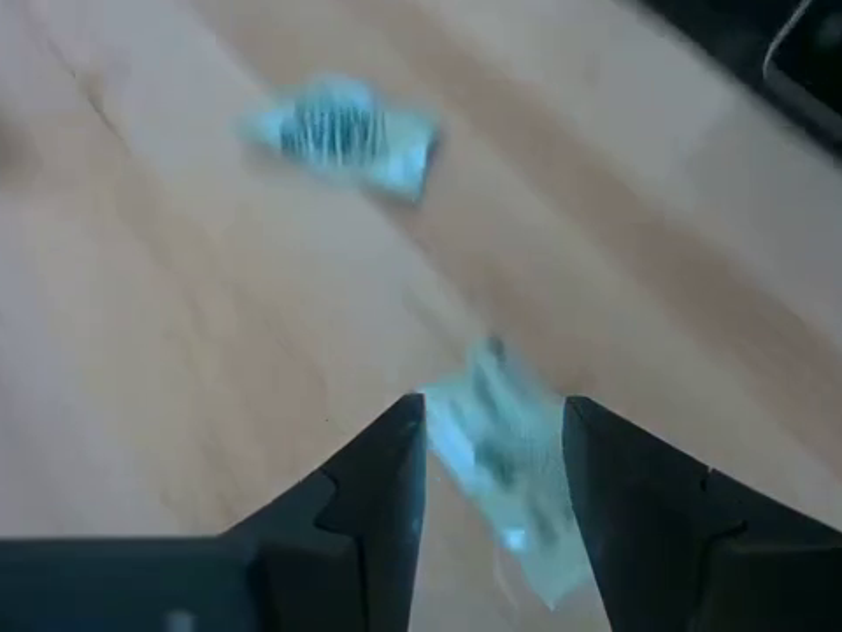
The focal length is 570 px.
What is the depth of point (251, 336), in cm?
14.9
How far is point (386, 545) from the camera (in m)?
0.069
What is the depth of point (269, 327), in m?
0.150
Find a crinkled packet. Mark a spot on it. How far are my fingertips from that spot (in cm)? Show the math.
Where the fingertips would meet: at (498, 420), depth ≈ 11.0 cm
Crinkled packet: at (363, 141), depth ≈ 17.3 cm
Forward = object depth - fingertip depth = 17.3 - 11.0 = 6.3 cm
Right of the fingertips ≈ -3.5 cm
Down from the fingertips ≈ -7.4 cm
Total distance = √(forward² + right² + down²) = √(6.3² + (-3.5)² + (-7.4)²) = 10.3 cm
